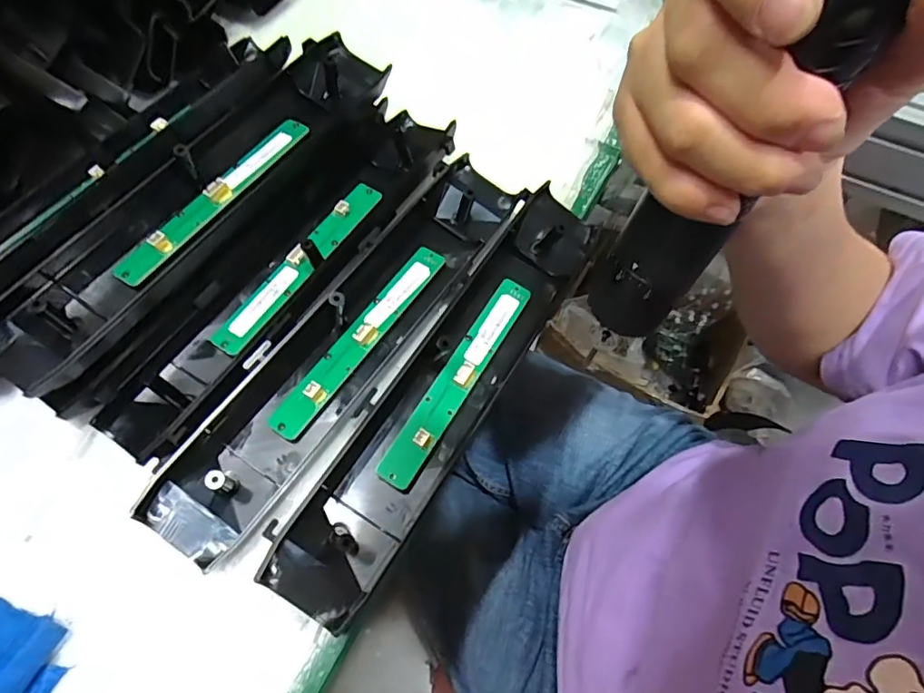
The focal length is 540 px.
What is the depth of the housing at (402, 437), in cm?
30.0
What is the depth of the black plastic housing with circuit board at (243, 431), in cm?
30.4
